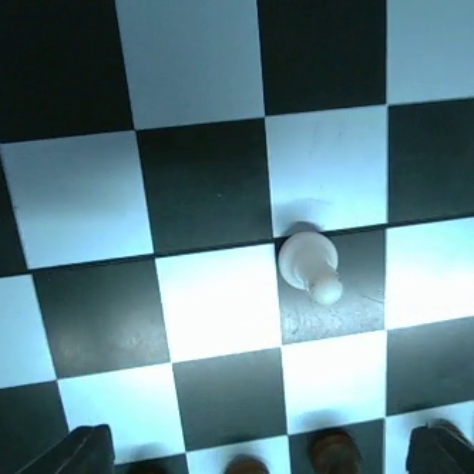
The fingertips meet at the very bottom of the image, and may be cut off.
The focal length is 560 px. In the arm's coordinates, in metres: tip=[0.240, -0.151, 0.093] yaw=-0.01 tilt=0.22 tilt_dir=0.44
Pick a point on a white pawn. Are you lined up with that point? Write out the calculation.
White pawn: pixel (309, 258)
Where the gripper would land: (218, 312)
Gap right in the image: about 0.023 m
Gap up in the image: about 0.017 m
Image right, in the arm's axes = (cos(yaw), sin(yaw)) = (cos(-0.01), sin(-0.01)) = (1.000, -0.010)
Image up, in the arm's axes = (-sin(yaw), cos(yaw)) = (0.010, 1.000)
Move = gap right * image right + gap up * image up = 0.023 * (1.000, -0.010) + 0.017 * (0.010, 1.000) = (0.023, 0.017) m
Goal = tip + move = (0.240, -0.151) + (0.023, 0.017) = (0.263, -0.134) m
Length of the move = sqrt(0.023^2 + 0.017^2) = 0.029 m
Lined up (within 0.02 m)? 0.029 >= 0.02, so no
